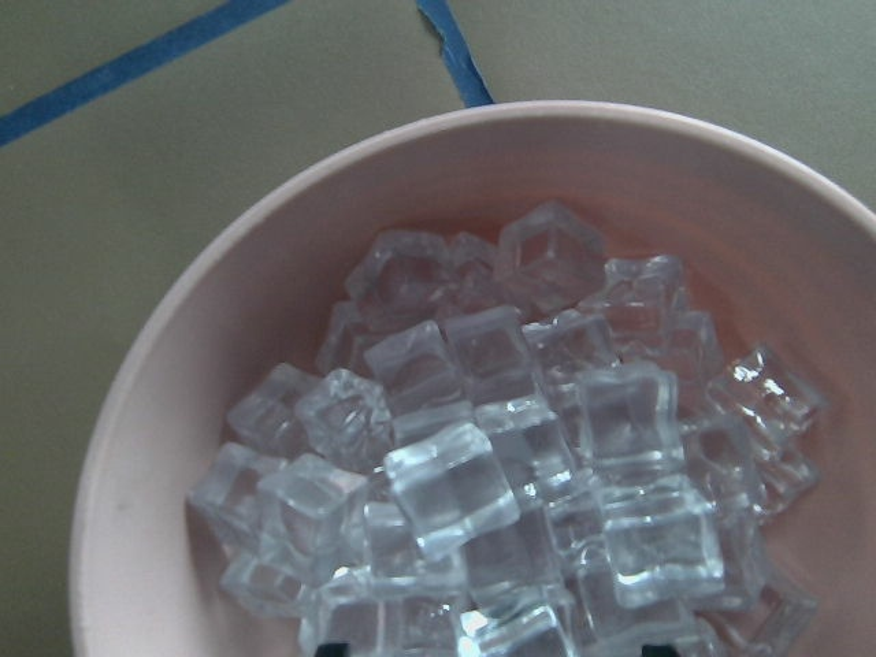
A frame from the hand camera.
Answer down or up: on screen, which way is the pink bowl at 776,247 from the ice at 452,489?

up

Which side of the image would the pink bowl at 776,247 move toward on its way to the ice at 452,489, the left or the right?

left

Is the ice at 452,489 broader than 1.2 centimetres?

yes

